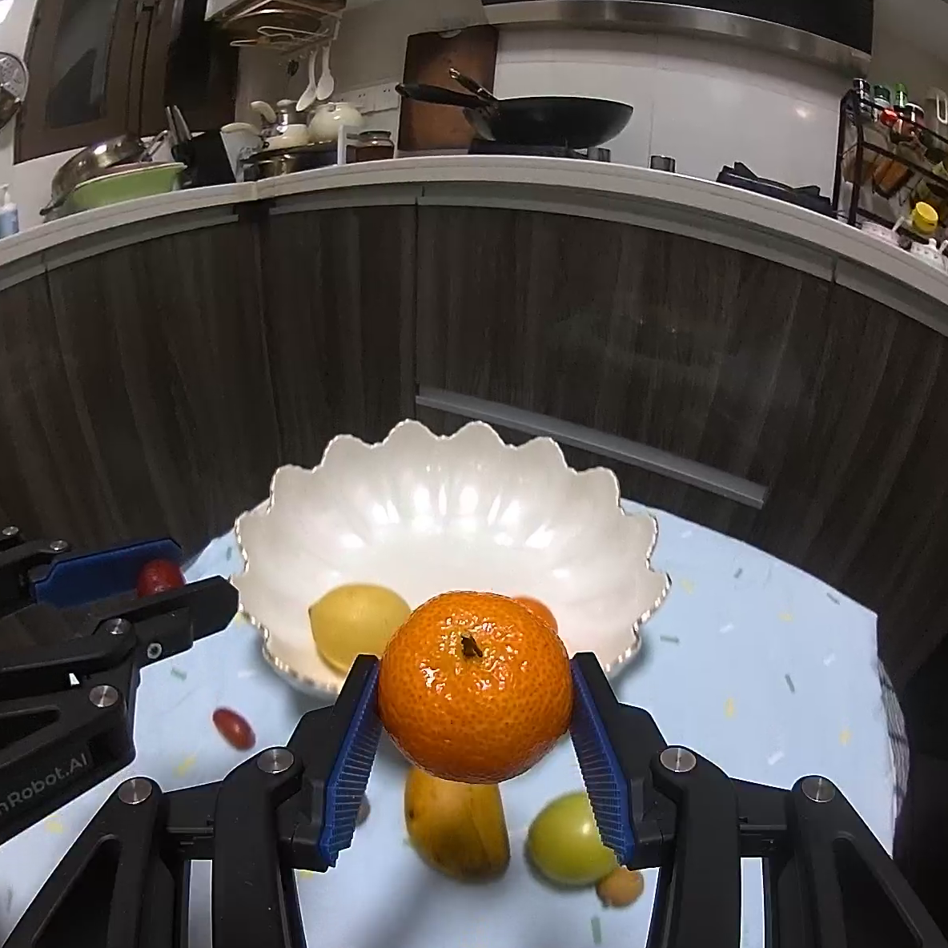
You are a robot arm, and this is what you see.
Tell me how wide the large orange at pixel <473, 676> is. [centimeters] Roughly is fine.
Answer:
4
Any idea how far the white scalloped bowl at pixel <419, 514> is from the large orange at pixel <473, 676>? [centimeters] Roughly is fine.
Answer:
33
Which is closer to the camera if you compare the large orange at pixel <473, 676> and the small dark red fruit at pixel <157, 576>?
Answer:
large orange
